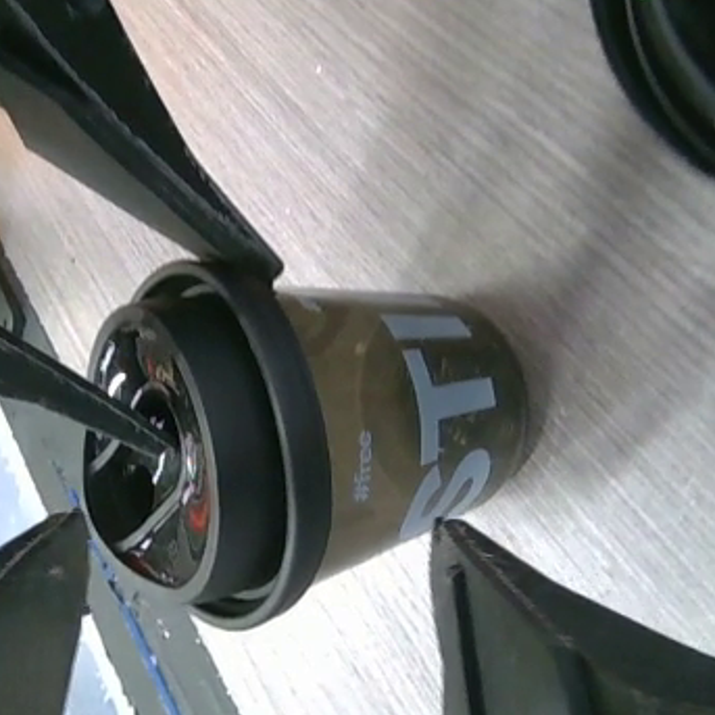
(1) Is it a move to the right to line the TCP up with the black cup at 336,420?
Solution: Yes.
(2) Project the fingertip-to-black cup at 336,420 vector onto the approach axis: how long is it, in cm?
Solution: About 2.8 centimeters.
